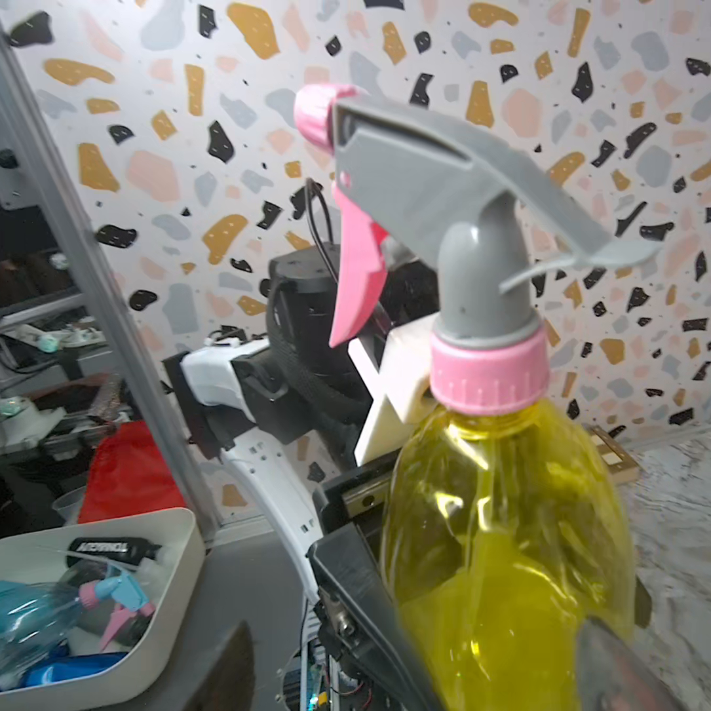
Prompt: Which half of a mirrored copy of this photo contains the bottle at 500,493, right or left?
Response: left

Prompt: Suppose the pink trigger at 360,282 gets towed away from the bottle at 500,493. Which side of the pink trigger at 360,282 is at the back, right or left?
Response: right

